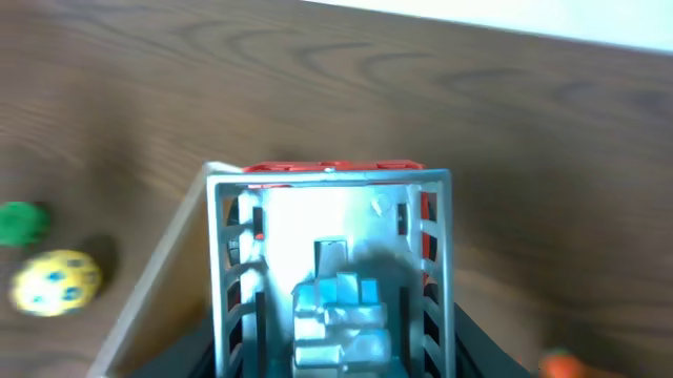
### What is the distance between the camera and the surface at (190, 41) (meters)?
0.507m.

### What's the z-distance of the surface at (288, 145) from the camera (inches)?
Somewhere near 16.4in.

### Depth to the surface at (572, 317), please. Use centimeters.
About 31.1cm.

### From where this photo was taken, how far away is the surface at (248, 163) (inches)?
Estimated at 16.3in.

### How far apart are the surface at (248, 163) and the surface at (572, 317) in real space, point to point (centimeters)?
The distance is about 37.0cm.

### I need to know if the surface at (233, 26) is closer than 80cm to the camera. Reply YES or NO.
YES

